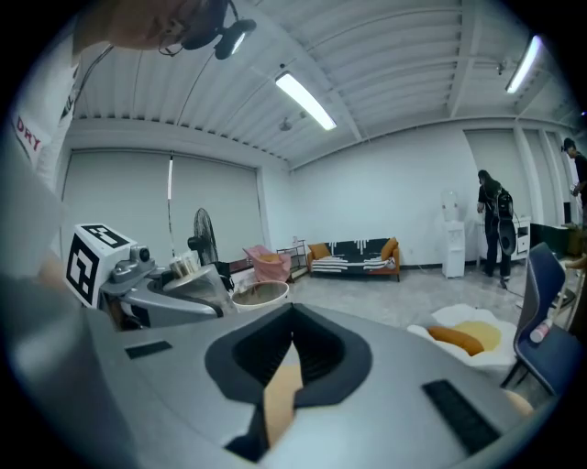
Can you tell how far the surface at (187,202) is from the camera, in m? roughly 1.87 metres
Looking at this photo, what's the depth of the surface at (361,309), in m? roughly 1.46 metres
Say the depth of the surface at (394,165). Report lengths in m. roughly 2.20 metres
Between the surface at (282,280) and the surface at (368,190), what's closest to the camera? the surface at (282,280)
